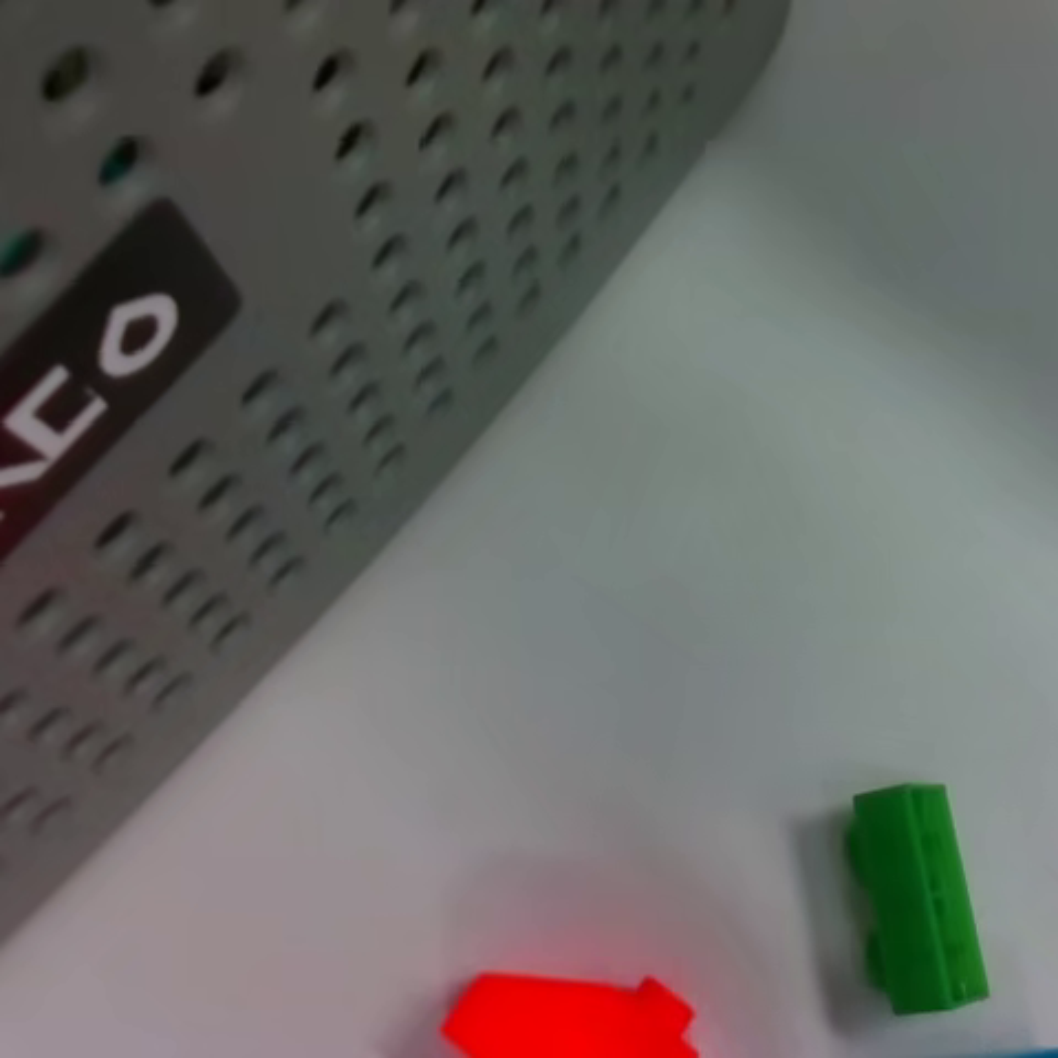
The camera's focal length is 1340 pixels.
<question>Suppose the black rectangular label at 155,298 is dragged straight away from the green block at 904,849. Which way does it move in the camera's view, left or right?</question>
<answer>left</answer>
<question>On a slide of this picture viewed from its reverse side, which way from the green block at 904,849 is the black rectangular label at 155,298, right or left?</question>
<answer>right</answer>
